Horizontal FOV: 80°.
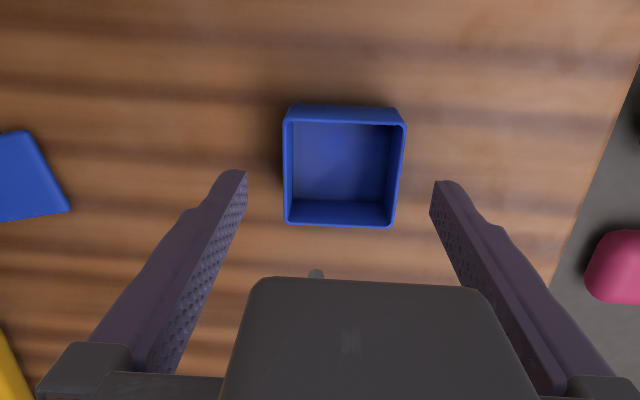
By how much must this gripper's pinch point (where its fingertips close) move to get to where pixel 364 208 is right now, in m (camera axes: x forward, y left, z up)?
(0.055, -0.018, -0.008)

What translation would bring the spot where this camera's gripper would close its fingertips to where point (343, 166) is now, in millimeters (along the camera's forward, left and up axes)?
(52, -5, 16)

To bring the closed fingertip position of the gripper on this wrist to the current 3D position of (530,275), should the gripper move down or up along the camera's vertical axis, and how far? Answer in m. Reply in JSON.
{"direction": "down", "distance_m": 0.024}

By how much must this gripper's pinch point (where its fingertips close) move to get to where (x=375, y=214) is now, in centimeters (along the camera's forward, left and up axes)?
(4.9, -2.3, -1.2)

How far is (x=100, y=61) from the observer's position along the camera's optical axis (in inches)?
7.90

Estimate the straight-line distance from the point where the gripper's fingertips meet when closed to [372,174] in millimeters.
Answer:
59

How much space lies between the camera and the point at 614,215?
103.6 cm

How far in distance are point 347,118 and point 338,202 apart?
6.3cm

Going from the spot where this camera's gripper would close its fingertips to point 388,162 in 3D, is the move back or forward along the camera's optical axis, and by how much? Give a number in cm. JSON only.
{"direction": "forward", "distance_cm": 4.9}

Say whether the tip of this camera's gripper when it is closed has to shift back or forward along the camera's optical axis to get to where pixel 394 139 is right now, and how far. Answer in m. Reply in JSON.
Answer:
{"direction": "forward", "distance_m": 0.034}

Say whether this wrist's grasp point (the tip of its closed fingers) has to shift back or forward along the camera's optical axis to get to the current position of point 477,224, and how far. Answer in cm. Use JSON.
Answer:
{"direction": "back", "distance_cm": 4.0}

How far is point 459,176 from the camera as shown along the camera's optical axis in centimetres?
22.4

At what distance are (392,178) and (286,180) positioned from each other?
0.057m

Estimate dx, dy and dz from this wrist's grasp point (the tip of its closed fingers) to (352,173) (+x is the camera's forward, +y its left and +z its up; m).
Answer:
(0.054, -0.010, 0.012)

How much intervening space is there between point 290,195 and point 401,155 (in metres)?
0.068

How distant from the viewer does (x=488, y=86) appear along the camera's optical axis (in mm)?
200

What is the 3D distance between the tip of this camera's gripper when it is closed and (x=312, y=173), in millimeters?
57

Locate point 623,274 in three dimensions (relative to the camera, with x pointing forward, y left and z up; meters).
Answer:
(0.986, -0.787, -0.193)

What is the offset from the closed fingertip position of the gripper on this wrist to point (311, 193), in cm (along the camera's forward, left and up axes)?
(6.1, 1.4, 0.0)

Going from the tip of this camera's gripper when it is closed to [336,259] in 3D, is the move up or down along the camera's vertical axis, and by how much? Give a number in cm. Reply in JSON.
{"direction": "down", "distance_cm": 4.3}
